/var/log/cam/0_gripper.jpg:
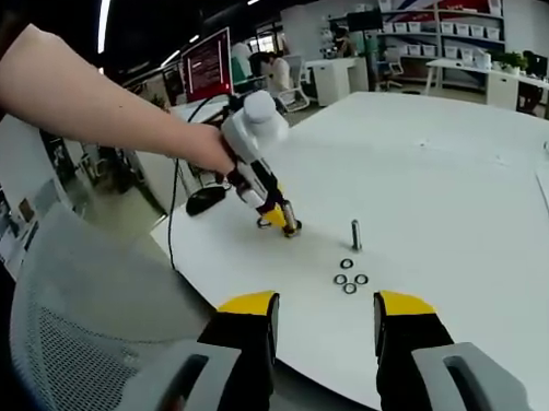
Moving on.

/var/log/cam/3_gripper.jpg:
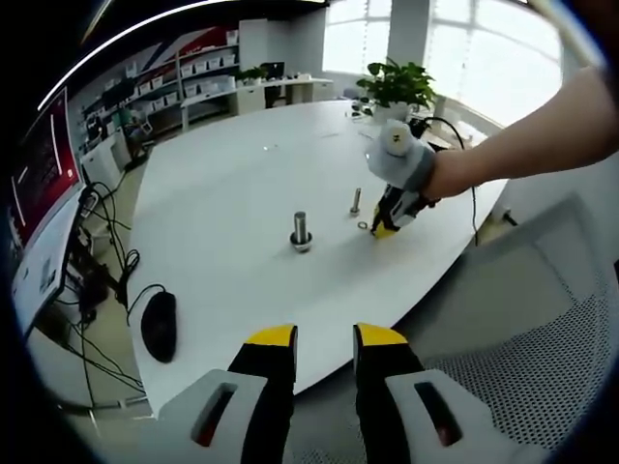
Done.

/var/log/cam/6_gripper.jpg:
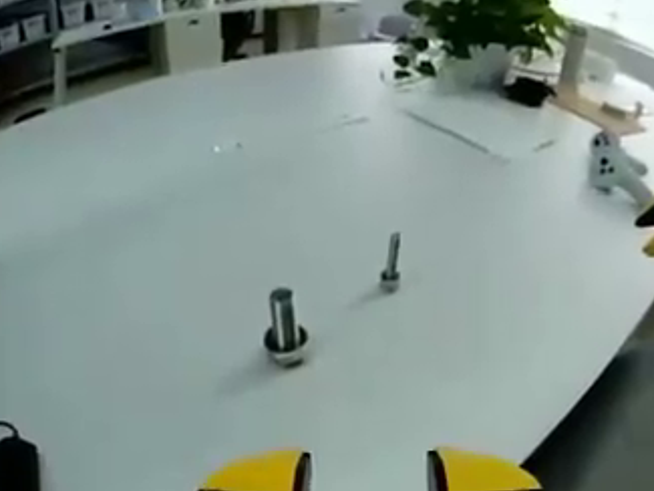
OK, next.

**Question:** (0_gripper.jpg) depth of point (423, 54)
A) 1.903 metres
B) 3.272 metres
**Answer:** B

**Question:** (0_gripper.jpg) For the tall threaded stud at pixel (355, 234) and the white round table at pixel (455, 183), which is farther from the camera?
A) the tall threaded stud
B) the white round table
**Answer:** B

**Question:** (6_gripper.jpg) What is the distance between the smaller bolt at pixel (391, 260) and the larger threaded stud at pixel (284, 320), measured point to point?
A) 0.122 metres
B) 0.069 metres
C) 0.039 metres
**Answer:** A

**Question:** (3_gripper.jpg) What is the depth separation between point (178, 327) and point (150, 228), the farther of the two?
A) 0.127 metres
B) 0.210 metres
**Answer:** A

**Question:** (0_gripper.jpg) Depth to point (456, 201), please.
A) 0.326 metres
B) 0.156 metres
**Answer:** A

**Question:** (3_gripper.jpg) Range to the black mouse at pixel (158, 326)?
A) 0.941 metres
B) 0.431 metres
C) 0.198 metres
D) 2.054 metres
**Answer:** C

